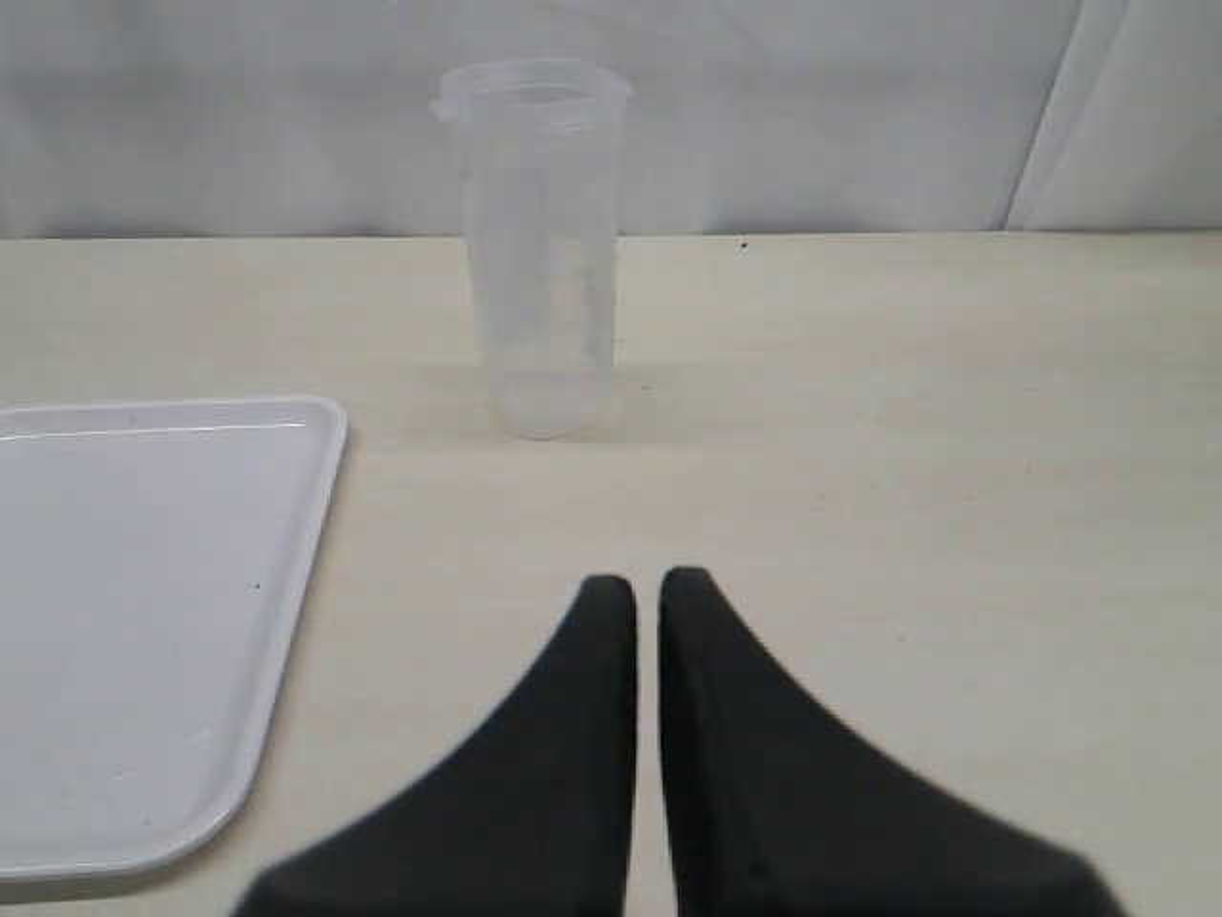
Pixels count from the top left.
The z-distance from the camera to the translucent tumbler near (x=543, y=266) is 439 mm.
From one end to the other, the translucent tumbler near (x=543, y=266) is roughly 186 mm.
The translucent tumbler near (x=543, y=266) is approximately 72 mm in width.
